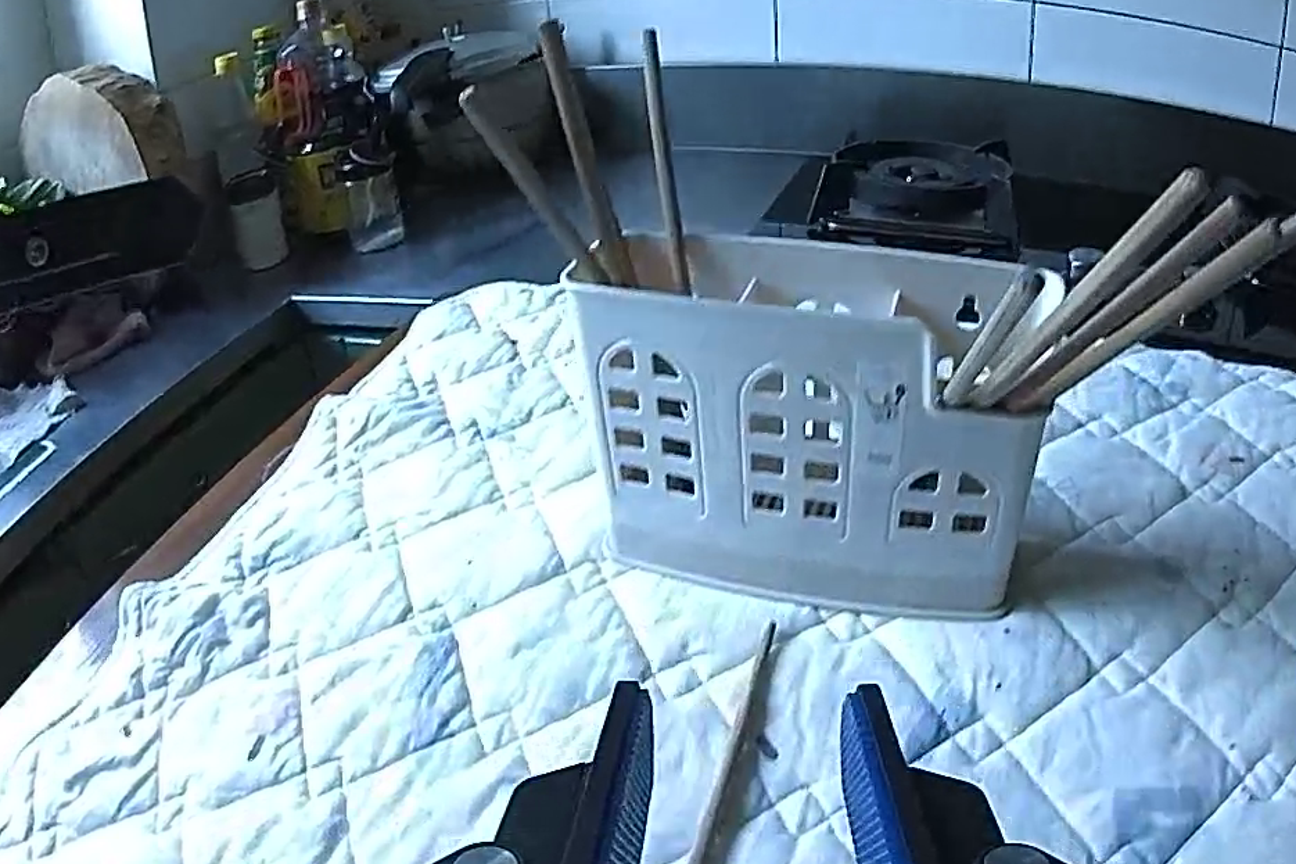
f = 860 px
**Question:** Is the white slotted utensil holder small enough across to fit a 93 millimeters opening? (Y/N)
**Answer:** N

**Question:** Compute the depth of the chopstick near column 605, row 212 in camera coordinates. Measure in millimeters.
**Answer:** Roughly 321 millimeters

